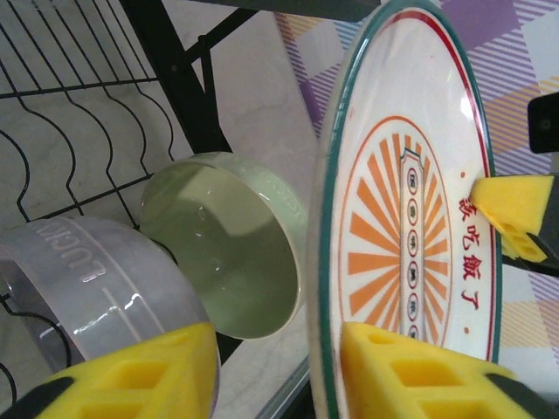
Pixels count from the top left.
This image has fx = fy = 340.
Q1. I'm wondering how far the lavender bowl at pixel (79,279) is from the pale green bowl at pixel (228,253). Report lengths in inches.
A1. 7.4in.

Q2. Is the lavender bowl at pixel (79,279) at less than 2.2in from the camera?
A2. No.

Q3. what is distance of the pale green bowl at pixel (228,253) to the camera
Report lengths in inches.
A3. 12.6in.

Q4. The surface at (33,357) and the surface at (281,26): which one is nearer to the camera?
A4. The surface at (33,357).

